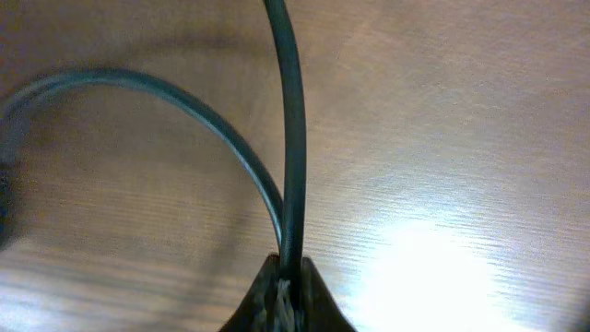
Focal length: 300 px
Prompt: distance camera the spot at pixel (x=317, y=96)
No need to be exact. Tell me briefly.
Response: Roughly 12 centimeters from the viewpoint.

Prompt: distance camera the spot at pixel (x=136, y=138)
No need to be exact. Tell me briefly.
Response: Roughly 12 centimeters from the viewpoint.

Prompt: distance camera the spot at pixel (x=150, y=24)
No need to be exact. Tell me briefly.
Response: Roughly 11 centimeters from the viewpoint.

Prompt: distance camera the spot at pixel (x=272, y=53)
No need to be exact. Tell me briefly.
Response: Roughly 11 centimeters from the viewpoint.

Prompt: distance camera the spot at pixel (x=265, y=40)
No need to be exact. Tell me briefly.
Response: Roughly 11 centimeters from the viewpoint.

